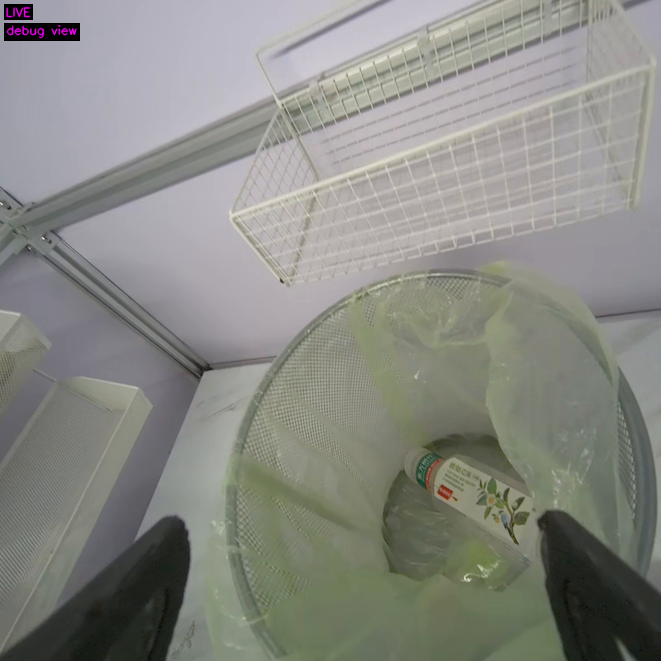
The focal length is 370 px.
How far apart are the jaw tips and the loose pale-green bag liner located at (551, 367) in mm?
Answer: 170 millimeters
